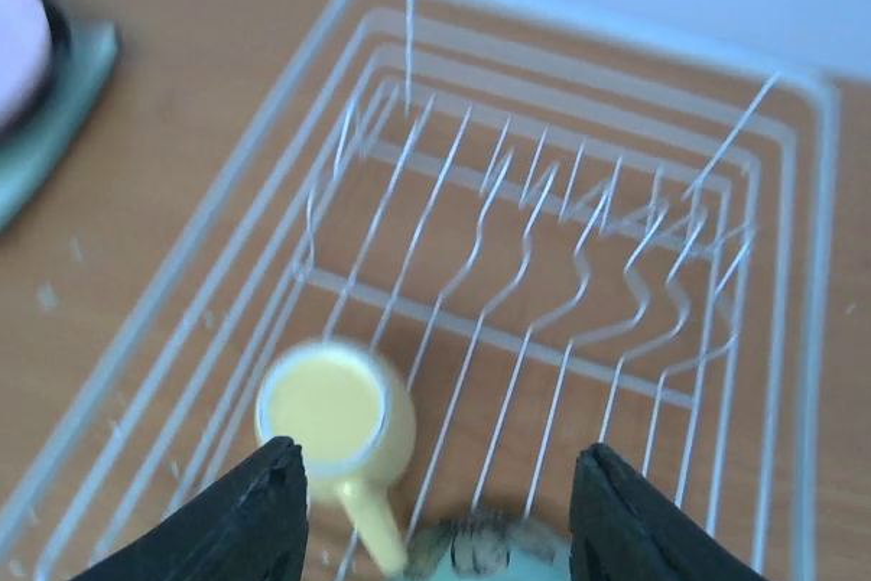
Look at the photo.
<question>Side of the pale yellow mug with respect to the end effector: left or right? Format: JSON</question>
<answer>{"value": "left"}</answer>
<question>What forward distance along the gripper's pointing direction separates the fingertips from the pale yellow mug (millimeters)? Format: JSON</question>
<answer>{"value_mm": 122}</answer>
